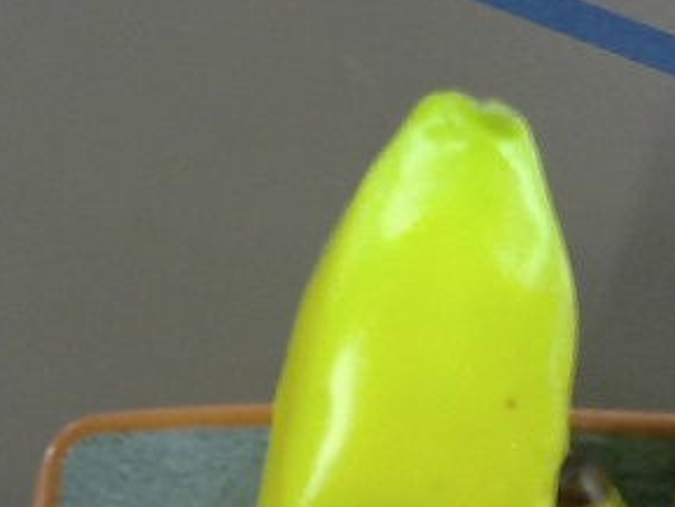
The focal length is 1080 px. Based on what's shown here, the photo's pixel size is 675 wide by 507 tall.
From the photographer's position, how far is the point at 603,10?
27.8 cm

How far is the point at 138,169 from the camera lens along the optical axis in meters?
0.255

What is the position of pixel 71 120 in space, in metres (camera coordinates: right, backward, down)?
(-0.063, -0.253, -0.032)

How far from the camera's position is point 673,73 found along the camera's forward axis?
280 mm

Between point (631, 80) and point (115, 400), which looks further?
point (631, 80)

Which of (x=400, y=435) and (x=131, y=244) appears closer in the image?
(x=400, y=435)

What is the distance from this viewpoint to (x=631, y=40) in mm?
279

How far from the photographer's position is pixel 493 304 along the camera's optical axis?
11.9cm

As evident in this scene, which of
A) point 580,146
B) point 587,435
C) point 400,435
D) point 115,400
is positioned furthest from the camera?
point 580,146

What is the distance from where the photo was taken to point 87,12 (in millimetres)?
255

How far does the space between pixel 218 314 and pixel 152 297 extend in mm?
16

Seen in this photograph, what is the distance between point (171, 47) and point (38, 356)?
0.080 metres

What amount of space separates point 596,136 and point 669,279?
0.040 meters

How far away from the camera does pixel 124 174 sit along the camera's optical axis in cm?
25.5

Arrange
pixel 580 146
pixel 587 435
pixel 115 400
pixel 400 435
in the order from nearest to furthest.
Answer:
pixel 400 435 → pixel 587 435 → pixel 115 400 → pixel 580 146

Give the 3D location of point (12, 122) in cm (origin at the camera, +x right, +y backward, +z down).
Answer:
(-7.7, -25.1, -3.1)

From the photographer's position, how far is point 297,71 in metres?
0.263

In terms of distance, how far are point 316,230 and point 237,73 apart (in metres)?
0.043

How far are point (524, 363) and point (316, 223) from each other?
0.146 meters

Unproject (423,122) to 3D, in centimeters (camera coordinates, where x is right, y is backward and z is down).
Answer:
(1.0, -12.5, -1.5)

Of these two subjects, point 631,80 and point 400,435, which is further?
point 631,80

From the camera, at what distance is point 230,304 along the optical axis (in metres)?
0.258
